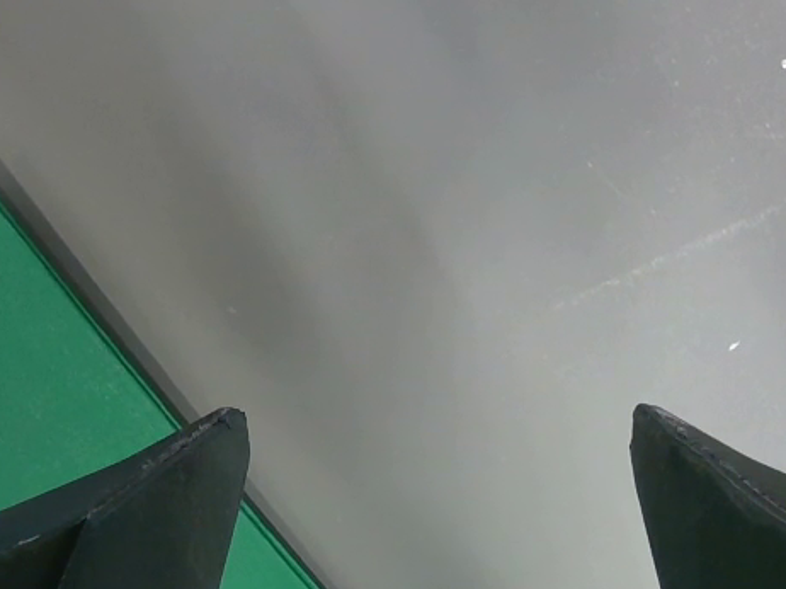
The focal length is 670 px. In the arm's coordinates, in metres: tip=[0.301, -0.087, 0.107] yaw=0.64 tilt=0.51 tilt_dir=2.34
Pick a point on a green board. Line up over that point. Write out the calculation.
Green board: at (9, 397)
Spot straight below the gripper: (459, 298)
Gap right in the picture: about -0.161 m
Gap up in the picture: about -0.032 m
Picture right, in the arm's axes = (cos(yaw), sin(yaw)) = (cos(0.64), sin(0.64)) = (0.802, 0.597)
Picture up, in the arm's axes = (-sin(yaw), cos(yaw)) = (-0.597, 0.802)
Move = gap right * picture right + gap up * picture up = -0.161 * (0.802, 0.597) + (-0.032) * (-0.597, 0.802) = (-0.110, -0.122) m
Target = tip + move = (0.301, -0.087) + (-0.110, -0.122) = (0.191, -0.209) m
Distance to move = sqrt((-0.110)^2 + (-0.122)^2) = 0.164 m
Lined up before moving (within 0.02 m)? 0.164 >= 0.02, so no
